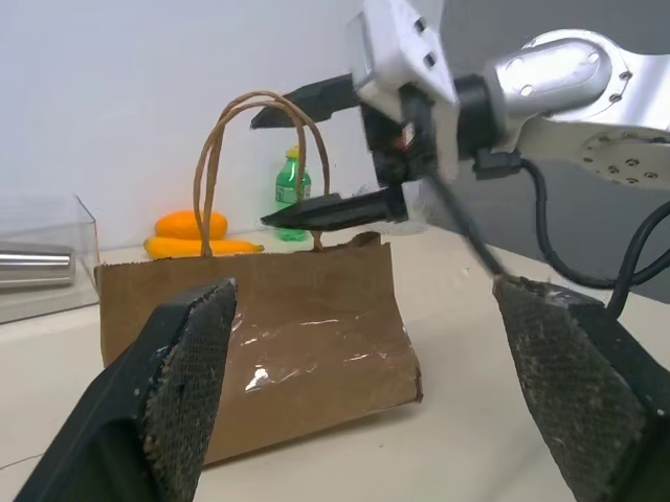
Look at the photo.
1. What's the 3D distance pixel 594,76 to pixel 126,351? Report lengths in centimeters. Digits only.
24.4
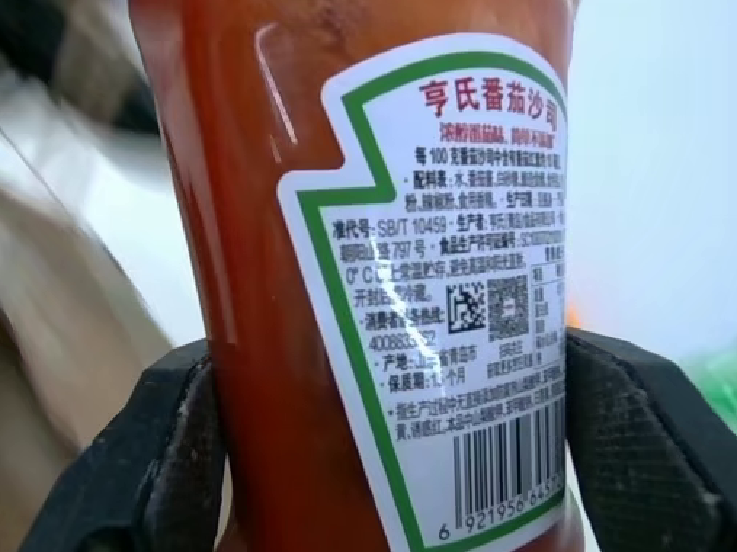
2. What's the 3D distance pixel 263,385 to pixel 92,453? Report lengths in centimeters. Digits only.
2.2
